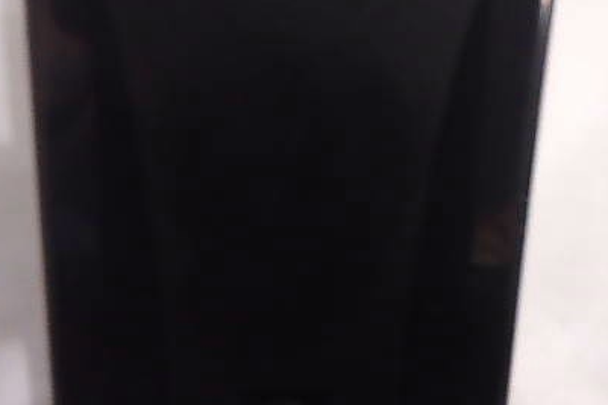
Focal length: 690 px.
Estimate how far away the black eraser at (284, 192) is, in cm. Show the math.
Physical size ≈ 4.9 cm
Opposite edges: (38, 192), (529, 192)
Apparent size = 529 - 38 = 491 px
Depth = focal length × physical size / apparent size = 690 × 4.9 / 491 = 6.9 cm
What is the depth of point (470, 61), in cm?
6.8
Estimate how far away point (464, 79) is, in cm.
6.8
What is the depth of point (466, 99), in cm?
6.8
